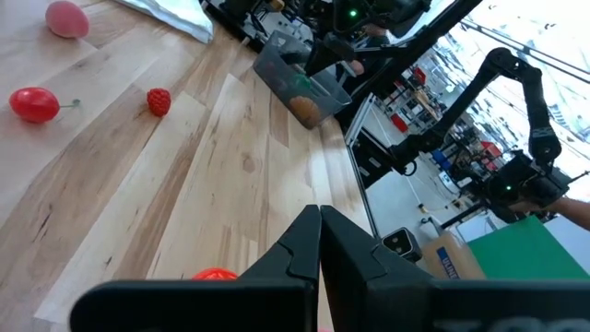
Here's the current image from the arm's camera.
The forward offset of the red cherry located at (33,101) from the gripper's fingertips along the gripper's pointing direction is eleven centimetres.
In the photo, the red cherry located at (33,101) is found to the left of the gripper.
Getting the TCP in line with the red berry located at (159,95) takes fifteen centimetres left and two centimetres up.
